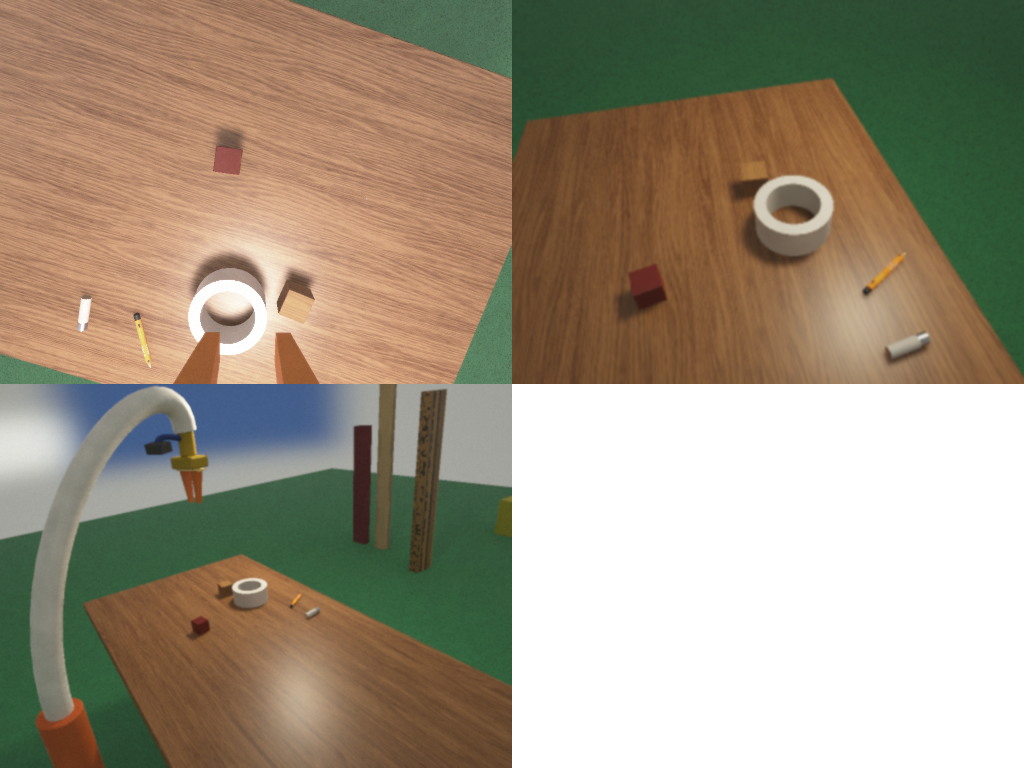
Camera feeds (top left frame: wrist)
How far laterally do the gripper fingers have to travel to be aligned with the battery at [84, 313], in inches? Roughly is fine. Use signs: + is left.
+10
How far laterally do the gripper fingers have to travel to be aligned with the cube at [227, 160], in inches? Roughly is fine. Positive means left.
+1
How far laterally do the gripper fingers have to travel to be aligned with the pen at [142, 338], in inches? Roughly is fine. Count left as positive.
+6
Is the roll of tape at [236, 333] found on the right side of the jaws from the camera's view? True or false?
false
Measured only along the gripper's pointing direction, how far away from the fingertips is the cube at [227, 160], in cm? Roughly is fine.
31
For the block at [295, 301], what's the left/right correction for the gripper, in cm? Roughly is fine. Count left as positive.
-6
